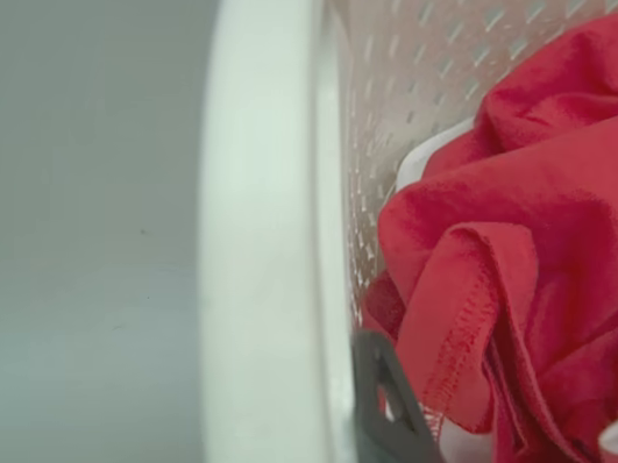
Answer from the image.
How far off is the spot at 107,209 from the spot at 167,171? Use inches.
Approx. 1.8 inches.
How far off is the spot at 14,357 from the spot at 83,330? Use inches.
Approx. 1.7 inches.
How far off is the spot at 157,26 from the spot at 168,47? Use inches.
Approx. 0.6 inches.
ok so the spot at 14,357 and the spot at 42,66, which one is further away from the camera in this shot
The spot at 42,66.
